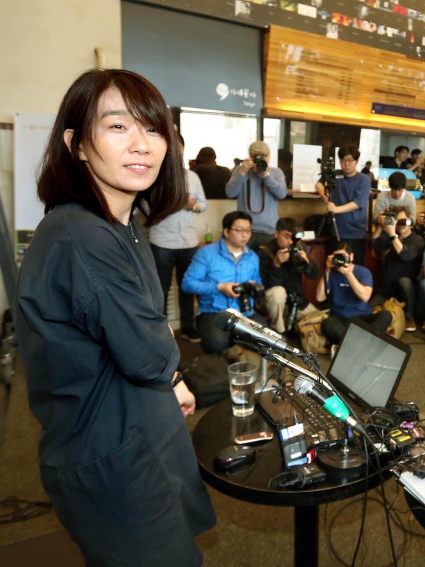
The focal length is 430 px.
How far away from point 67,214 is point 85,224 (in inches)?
1.7

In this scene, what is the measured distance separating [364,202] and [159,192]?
316cm

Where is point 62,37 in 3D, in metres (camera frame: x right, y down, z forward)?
(-1.12, -1.82, 3.17)

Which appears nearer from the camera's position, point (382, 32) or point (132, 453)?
point (132, 453)

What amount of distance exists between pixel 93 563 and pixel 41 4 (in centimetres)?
354

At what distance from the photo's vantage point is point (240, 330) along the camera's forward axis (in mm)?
927

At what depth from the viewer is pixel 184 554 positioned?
34.0 inches

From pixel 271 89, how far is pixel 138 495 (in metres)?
3.91

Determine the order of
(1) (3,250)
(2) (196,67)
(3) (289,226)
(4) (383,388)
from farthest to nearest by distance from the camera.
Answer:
(2) (196,67)
(3) (289,226)
(1) (3,250)
(4) (383,388)

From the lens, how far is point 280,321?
118 inches

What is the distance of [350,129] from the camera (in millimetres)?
4559

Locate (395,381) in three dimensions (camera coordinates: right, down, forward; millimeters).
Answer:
(504, 268, 1172)

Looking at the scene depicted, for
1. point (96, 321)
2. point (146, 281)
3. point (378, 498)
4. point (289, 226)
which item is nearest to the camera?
point (96, 321)

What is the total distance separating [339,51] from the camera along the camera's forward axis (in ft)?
13.8

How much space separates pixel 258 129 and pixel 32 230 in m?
2.24

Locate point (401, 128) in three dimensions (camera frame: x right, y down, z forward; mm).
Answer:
(2201, -1808, 4965)

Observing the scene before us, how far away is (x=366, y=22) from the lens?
176 inches

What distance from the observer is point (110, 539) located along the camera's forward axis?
80cm

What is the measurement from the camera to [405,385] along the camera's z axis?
256 cm

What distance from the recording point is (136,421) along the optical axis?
2.57ft

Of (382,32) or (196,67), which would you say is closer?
(196,67)

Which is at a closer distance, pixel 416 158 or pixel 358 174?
pixel 358 174

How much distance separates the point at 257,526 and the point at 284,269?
1.85m
